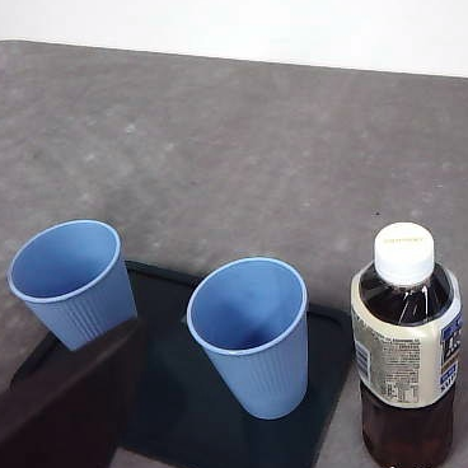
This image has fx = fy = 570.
1. to get to the tray at pixel x=190, y=424, which way does the gripper go and how far on each axis
Roughly is fine. Spell it out.
Left: ten centimetres; down: twenty-five centimetres; forward: twenty-five centimetres
2. How far past the fingertips, in the pointing direction, is the bottle at pixel x=405, y=296? Roughly is fine. Spell it out.
Fifteen centimetres
3. Relative to the TCP, is the bottle at pixel x=405, y=296 off to the right? Yes or no?
Yes
